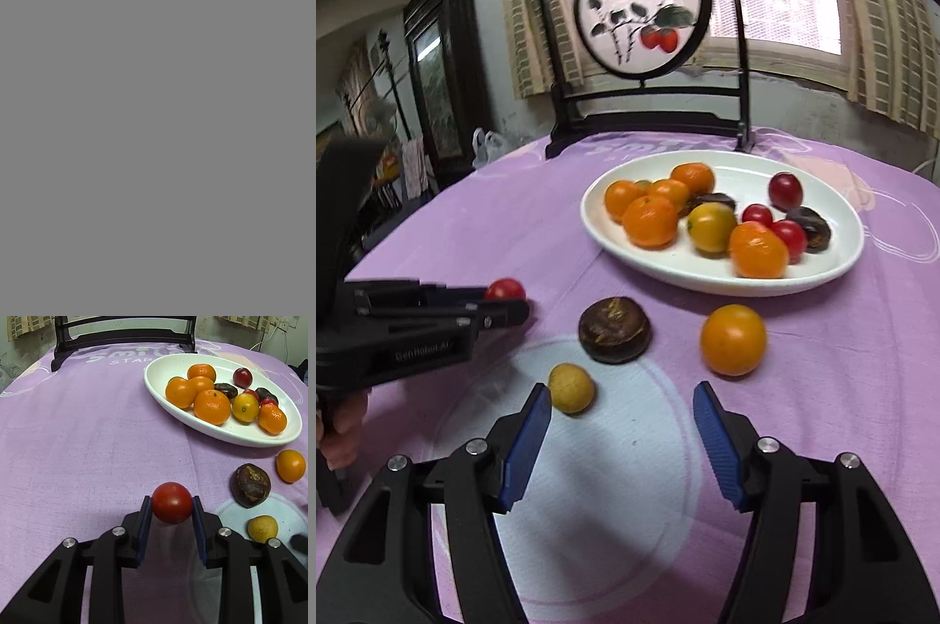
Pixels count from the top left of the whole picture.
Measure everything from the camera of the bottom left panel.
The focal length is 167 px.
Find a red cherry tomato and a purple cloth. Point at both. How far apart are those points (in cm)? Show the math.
Red cherry tomato: at (171, 502), depth ≈ 10.5 cm
Purple cloth: at (63, 435), depth ≈ 16.5 cm
Difference in the image plane ≈ 13.9 cm
Depth difference = 16.5 - 10.5 = 6.0 cm
Total distance = √(difference in the image plane² + depth difference²) = √(13.9² + 6.0²) = 15.1 cm
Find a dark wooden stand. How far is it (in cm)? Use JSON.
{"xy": [122, 337], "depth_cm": 32.9}
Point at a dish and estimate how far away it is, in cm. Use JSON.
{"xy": [225, 435], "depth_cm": 14.9}
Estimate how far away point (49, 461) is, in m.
0.143
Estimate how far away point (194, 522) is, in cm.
10.2
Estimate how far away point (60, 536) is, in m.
0.103
